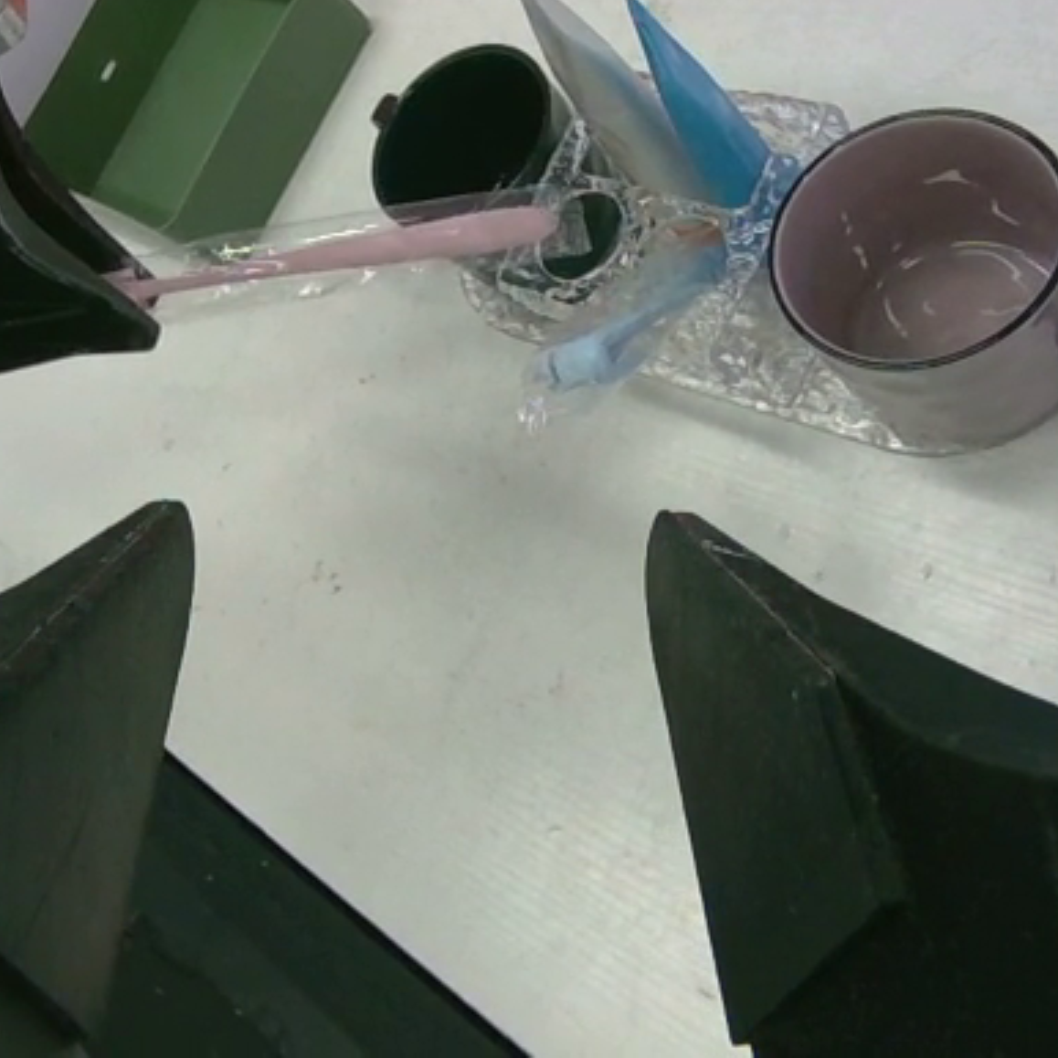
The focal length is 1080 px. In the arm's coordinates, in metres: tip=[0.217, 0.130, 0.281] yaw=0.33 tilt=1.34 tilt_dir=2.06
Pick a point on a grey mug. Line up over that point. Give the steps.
Grey mug: at (930, 264)
Spot straight below the gripper: (896, 739)
Offset right in the picture ≈ 0.044 m
Offset up in the picture ≈ 0.163 m
Picture right, in the arm's axes = (cos(yaw), sin(yaw)) = (cos(0.33), sin(0.33)) = (0.946, 0.324)
Picture up, in the arm's axes = (-sin(yaw), cos(yaw)) = (-0.324, 0.946)
Move = offset right · picture right + offset up · picture up = 0.044 · (0.946, 0.324) + 0.163 · (-0.324, 0.946) = (-0.011, 0.168) m
New position = tip + move = (0.217, 0.130) + (-0.011, 0.168) = (0.206, 0.298) m
Length of the move = √((-0.011)² + 0.168²) = 0.168 m
Lined up already (within 0.02 m)? 0.168 ≥ 0.02, so no
